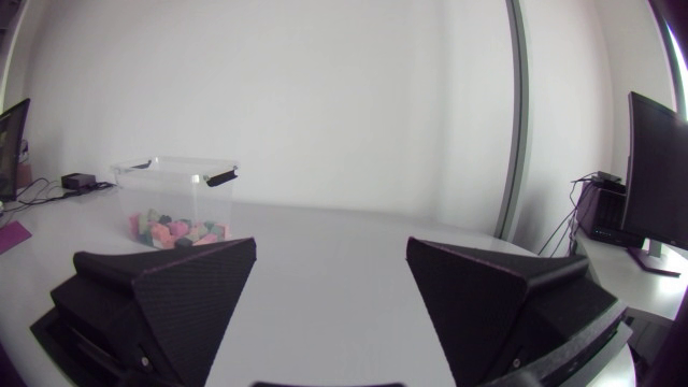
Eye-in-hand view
Query: Of the container near (175,199) and pixel (301,171), is the latter farther from the camera? Answer yes or no.
Result: yes
Query: Of pixel (190,52) and pixel (524,59), is the latter farther from the camera? Answer yes or no.
Result: no
Query: Of pixel (449,180) and pixel (221,186), is the latter farther from the camera? Answer yes or no.
Result: no
Query: Depth reading at pixel (301,68)?
Result: 28.7 inches
Query: Compute the depth of pixel (292,144) in camera coordinates.
Result: 30.7 inches
Query: Tell me the distance between pixel (524,59) and the container near (175,199).
Result: 36.4 inches
